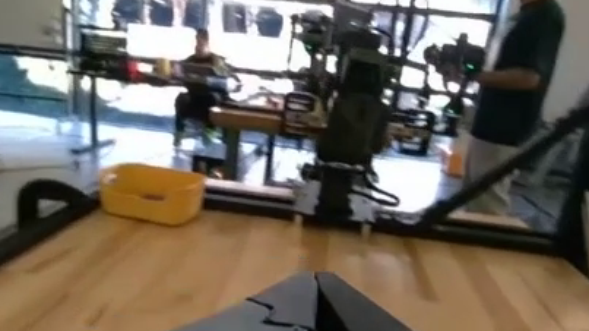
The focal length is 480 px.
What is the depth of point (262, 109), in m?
2.186
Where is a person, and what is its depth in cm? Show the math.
Position in the image: (526, 46)
Edges: (494, 58), (552, 74)
Size in the image = sqrt((552 - 494)^2 + (74 - 58)^2) = 60 px
Actual size: about 25.9 cm
Depth = focal length * actual size / size in the image = 480 * 25.9 / 60 = 207.2 cm
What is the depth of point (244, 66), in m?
4.203
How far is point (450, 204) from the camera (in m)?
0.744
